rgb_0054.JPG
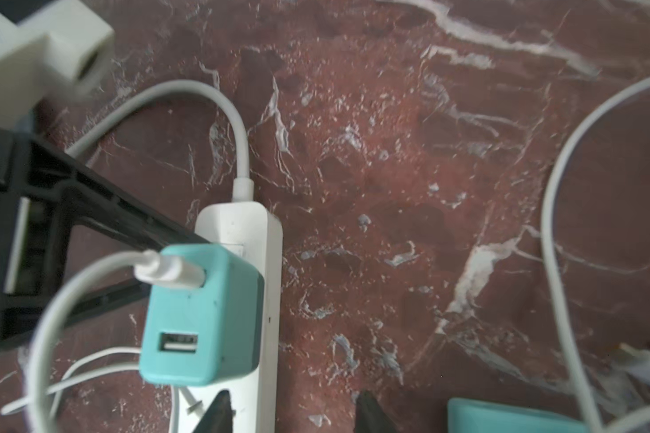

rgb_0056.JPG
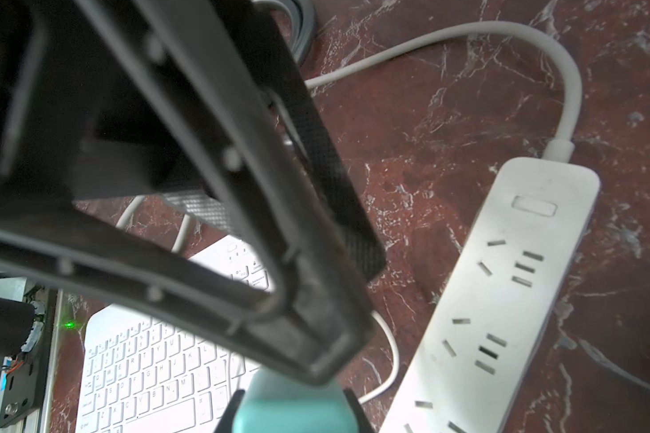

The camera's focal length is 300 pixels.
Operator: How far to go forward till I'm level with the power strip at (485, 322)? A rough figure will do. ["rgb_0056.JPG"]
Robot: around 47 millimeters
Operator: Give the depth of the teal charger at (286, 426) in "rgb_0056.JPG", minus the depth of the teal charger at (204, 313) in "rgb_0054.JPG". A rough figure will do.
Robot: -30 millimeters
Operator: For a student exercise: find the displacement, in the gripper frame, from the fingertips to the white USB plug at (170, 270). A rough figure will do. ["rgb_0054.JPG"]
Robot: left: 33 millimeters / up: 44 millimeters / forward: 5 millimeters
